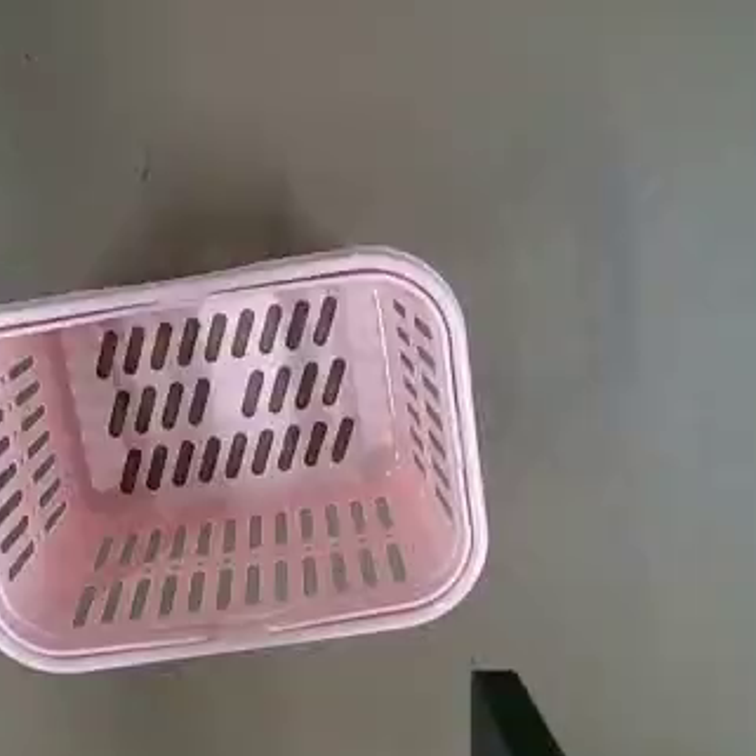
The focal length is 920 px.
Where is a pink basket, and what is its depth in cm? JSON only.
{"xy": [213, 462], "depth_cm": 62.4}
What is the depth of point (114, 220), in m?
0.588
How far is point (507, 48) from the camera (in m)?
0.556
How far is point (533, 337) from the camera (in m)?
0.596
